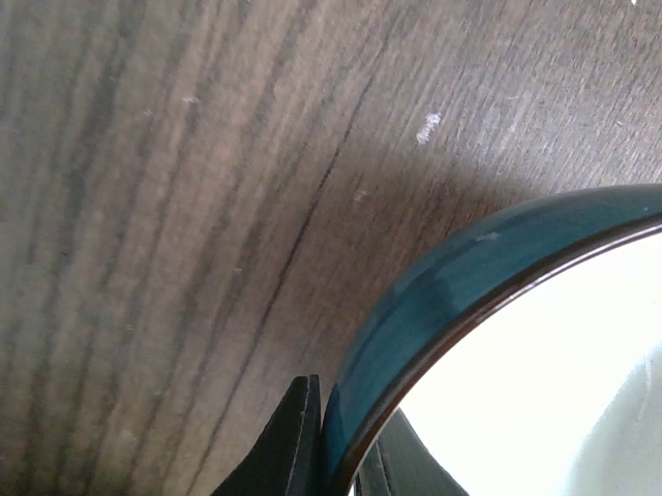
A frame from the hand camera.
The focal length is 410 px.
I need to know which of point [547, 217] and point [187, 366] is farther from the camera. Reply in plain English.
My answer is point [187, 366].

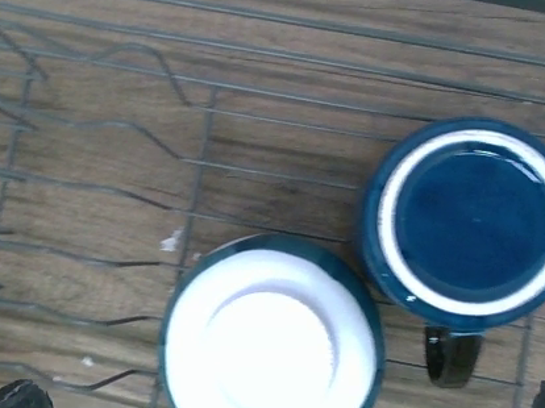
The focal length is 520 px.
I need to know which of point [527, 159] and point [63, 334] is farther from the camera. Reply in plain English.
My answer is point [63, 334].

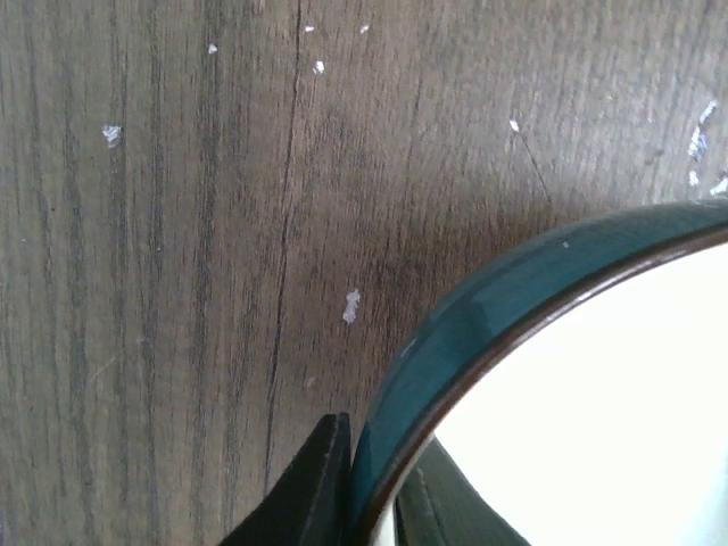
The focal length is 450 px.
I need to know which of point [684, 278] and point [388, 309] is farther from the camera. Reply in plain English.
My answer is point [388, 309].

